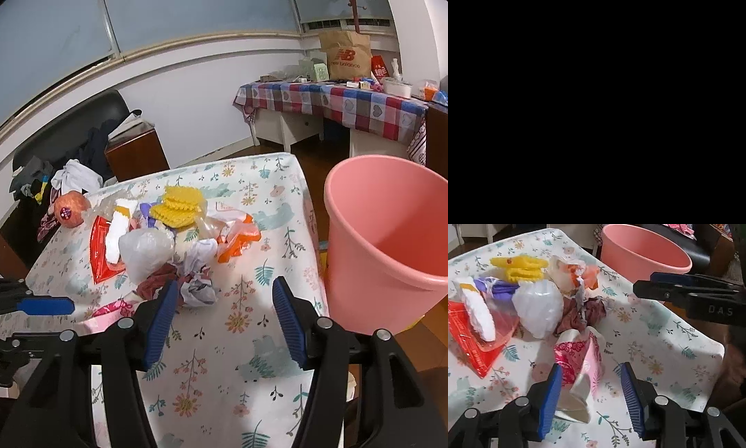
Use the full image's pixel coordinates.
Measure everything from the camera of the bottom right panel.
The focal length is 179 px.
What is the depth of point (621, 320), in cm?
24.5
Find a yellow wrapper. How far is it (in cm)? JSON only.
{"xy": [521, 264], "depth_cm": 21.6}
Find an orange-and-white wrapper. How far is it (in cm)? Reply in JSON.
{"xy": [576, 272], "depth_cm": 25.3}
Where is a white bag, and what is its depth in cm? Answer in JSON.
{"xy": [539, 307], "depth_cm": 17.5}
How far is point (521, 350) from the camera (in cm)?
18.9
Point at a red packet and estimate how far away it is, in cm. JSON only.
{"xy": [475, 335], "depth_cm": 16.5}
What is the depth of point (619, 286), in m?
0.288
